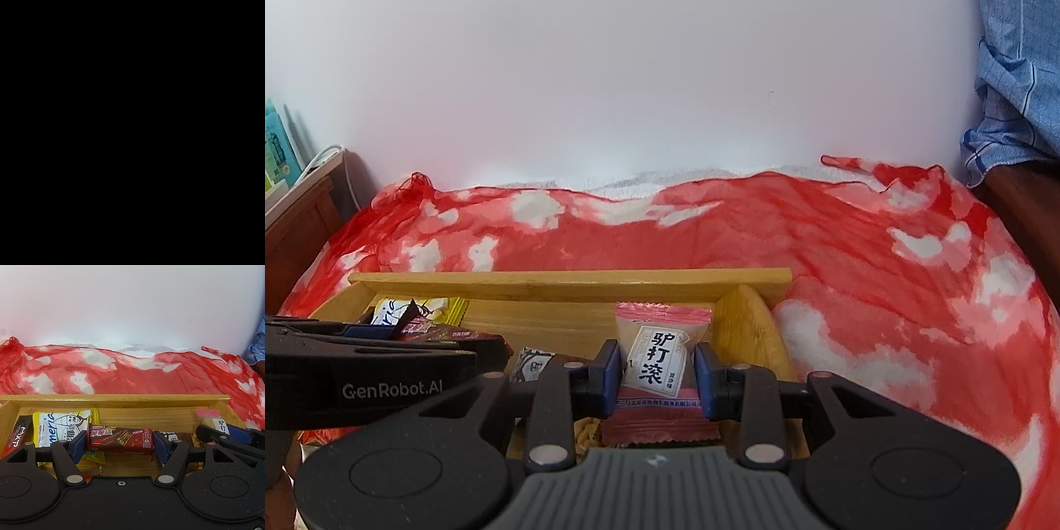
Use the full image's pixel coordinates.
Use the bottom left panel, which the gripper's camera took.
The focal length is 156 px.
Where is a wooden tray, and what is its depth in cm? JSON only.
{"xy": [114, 398], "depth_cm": 20.7}
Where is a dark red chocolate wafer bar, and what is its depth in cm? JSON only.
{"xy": [121, 440], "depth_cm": 13.3}
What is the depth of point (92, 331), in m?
0.393
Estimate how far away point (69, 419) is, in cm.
17.7
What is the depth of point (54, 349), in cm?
35.3
